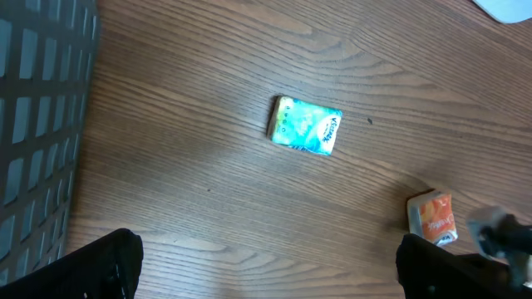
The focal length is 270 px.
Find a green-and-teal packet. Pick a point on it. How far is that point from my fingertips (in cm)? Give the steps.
Where the fingertips would meet: pixel (264, 245), depth: about 9.5 cm
Green-and-teal packet: pixel (303, 121), depth: about 29.8 cm
Ahead = object depth - fingertip depth = 29.8 - 9.5 = 20.3 cm
Right of the fingertips: about 4.1 cm
Down from the fingertips: about -6.5 cm
Straight-line distance = sqrt(ahead^2 + right^2 + down^2) = sqrt(20.3^2 + 4.1^2 + (-6.5)^2) = 21.7 cm
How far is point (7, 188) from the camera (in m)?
0.150
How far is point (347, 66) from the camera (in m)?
0.326
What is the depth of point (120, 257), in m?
0.086
